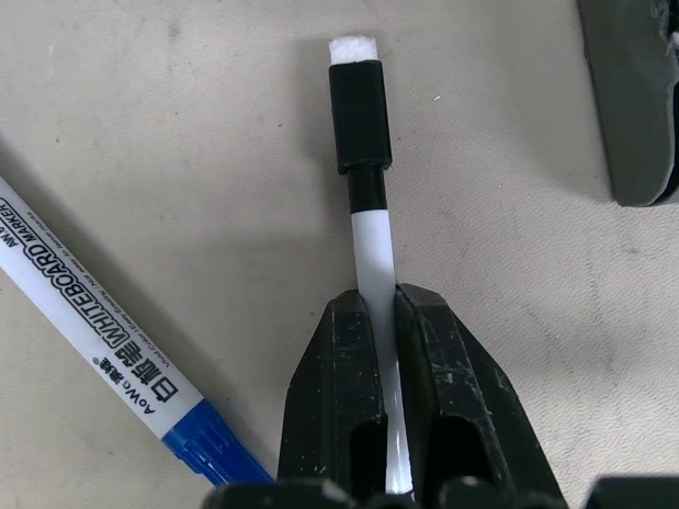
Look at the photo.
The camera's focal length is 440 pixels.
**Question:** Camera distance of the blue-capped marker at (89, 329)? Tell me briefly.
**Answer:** That's 10.0 cm.

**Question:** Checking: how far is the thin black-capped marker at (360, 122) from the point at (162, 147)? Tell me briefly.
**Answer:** Straight line: 5.3 cm.

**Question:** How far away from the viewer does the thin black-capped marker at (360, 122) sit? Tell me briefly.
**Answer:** The camera is 10.2 cm from the thin black-capped marker at (360, 122).

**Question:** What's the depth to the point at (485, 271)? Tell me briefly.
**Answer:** About 11.0 cm.

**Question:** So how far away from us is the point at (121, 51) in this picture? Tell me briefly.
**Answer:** That's 11.5 cm.

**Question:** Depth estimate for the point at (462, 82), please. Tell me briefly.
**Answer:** Roughly 11.1 cm from the viewpoint.

